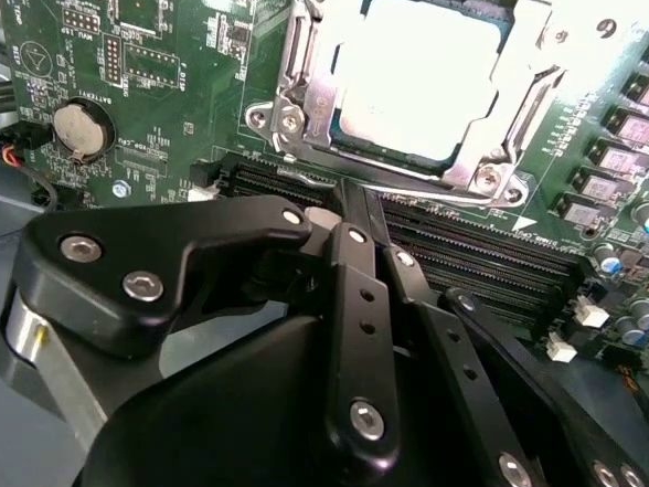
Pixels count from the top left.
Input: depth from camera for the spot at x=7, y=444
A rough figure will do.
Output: 0.11 metres
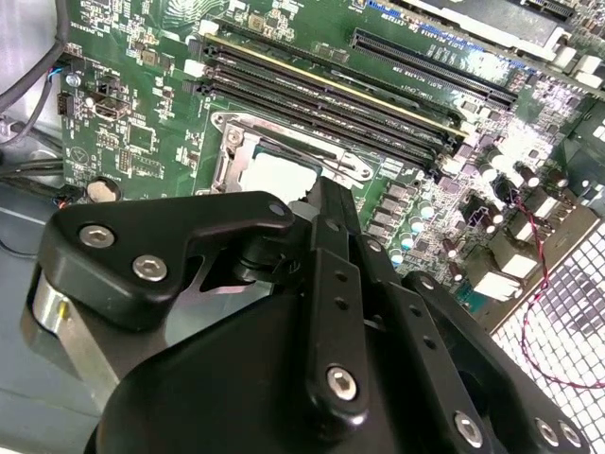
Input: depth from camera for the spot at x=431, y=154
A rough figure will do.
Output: 0.22 metres
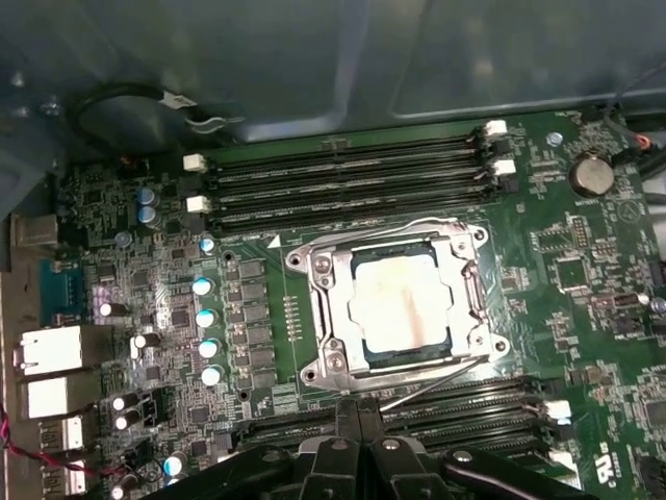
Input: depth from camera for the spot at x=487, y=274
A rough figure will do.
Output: 0.21 metres
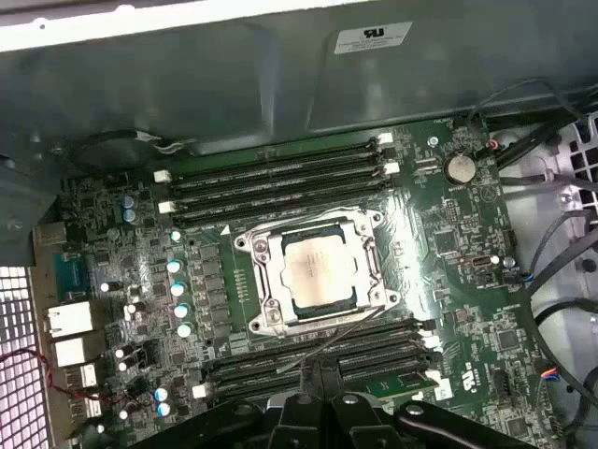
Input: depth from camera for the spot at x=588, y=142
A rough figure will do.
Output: 0.26 metres
